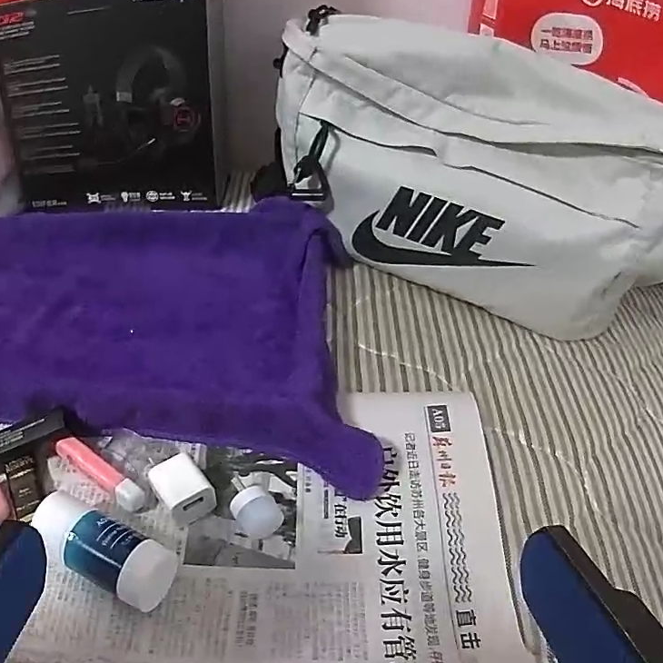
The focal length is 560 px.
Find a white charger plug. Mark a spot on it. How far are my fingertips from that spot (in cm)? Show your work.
Where the fingertips would meet: pixel (288, 519), depth: about 12.9 cm
White charger plug: pixel (183, 489), depth: about 29.0 cm
Ahead = object depth - fingertip depth = 29.0 - 12.9 = 16.1 cm
Right of the fingertips: about -5.5 cm
Down from the fingertips: about 3.0 cm
Total distance = sqrt(ahead^2 + right^2 + down^2) = sqrt(16.1^2 + (-5.5)^2 + 3.0^2) = 17.3 cm
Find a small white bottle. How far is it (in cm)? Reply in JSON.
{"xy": [257, 509], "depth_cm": 28.8}
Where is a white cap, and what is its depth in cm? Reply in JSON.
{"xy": [150, 578], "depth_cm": 25.1}
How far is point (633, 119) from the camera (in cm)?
32.0
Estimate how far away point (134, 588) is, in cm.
24.7
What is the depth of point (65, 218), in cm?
46.9
